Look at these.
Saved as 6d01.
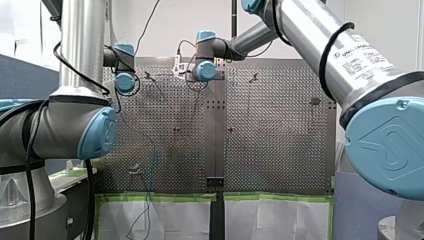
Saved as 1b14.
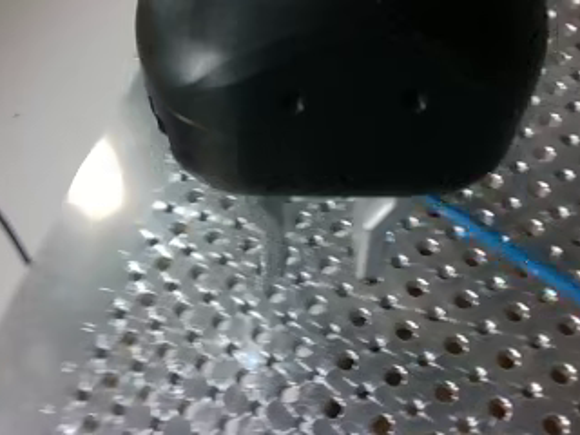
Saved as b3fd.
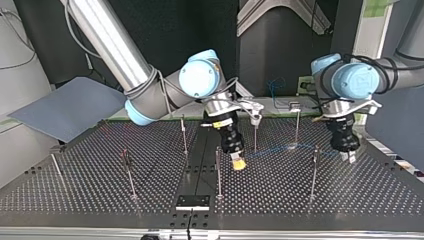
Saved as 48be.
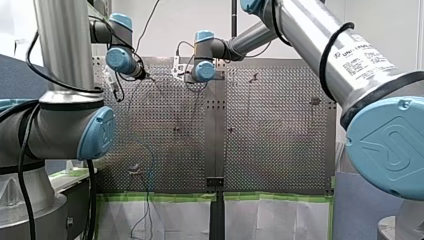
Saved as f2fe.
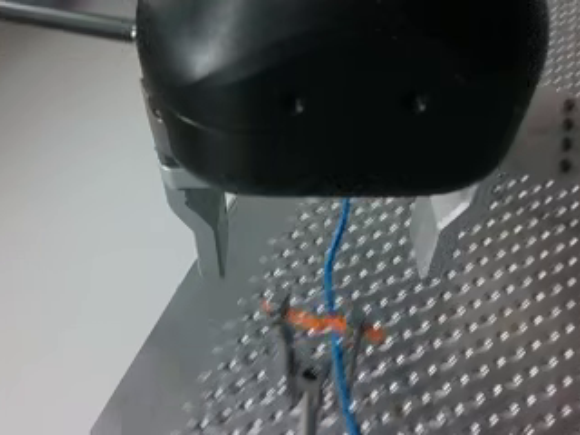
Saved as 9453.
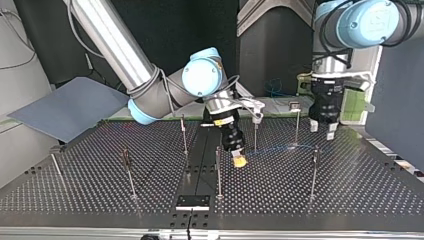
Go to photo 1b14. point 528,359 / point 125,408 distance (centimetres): 17.0
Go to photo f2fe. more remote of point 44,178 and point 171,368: point 44,178
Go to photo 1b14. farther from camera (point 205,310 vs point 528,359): point 205,310
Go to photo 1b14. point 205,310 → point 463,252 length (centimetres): 12.0
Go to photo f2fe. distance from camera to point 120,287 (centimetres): 40.3
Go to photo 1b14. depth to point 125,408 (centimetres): 24.0
